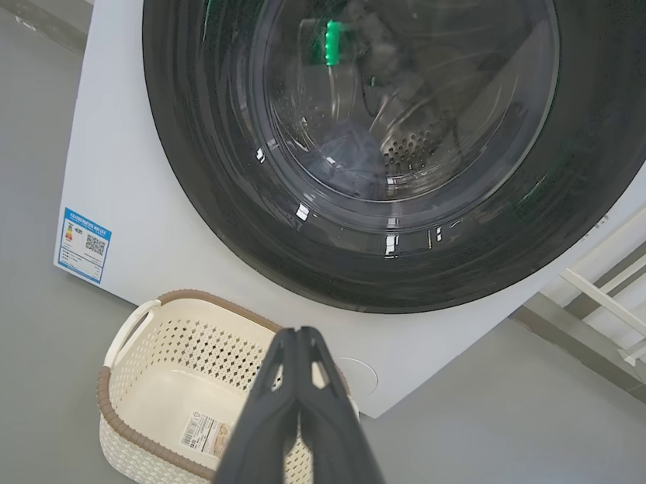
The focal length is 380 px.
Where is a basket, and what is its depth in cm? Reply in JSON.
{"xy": [189, 343], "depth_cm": 55.5}
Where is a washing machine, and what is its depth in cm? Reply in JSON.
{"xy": [424, 198], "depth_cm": 44.9}
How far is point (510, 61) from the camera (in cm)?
35.3
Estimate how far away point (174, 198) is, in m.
0.467
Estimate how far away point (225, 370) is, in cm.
57.7
